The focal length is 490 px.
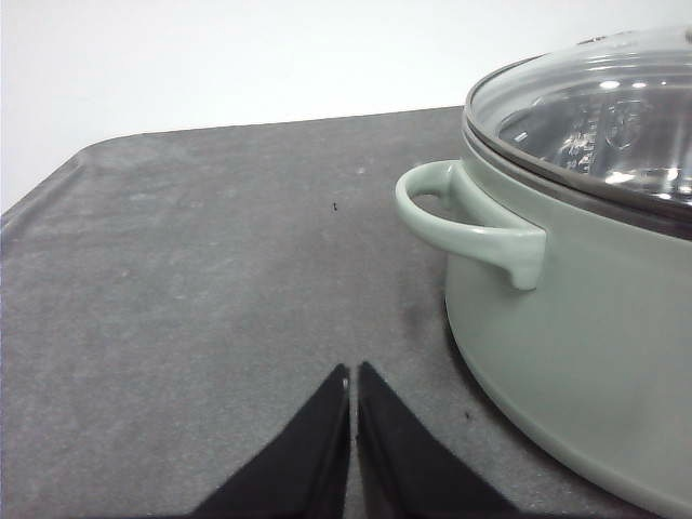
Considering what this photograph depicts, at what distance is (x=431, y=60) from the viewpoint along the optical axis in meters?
0.685

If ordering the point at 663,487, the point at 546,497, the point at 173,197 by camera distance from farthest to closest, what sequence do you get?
the point at 173,197, the point at 546,497, the point at 663,487

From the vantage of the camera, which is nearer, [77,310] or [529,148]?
[529,148]

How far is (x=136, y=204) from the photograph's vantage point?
515 mm

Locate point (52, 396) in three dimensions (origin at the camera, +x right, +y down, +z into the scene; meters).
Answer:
(-0.183, 0.082, 0.294)

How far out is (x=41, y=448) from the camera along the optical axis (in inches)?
10.36

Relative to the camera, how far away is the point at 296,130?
699mm

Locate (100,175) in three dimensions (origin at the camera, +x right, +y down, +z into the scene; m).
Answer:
(-0.318, -0.102, 0.604)

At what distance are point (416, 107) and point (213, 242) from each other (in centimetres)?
40.9

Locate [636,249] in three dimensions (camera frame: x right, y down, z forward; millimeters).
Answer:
(82, -3, 147)

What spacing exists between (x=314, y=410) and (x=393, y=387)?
0.186 metres

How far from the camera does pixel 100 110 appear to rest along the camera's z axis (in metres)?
0.698

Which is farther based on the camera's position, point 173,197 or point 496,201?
point 173,197

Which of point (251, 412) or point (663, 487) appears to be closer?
point (663, 487)

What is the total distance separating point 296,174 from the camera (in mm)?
556

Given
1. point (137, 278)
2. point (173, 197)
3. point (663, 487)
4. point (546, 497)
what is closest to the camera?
point (663, 487)

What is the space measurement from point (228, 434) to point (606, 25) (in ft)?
2.328

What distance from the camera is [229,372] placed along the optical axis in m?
0.300

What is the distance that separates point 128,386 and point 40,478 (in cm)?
6.4

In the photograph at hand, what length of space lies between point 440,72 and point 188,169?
369 millimetres

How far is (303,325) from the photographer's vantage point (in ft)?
1.087

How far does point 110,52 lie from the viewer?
0.659 metres

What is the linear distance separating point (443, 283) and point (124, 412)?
22.0 centimetres
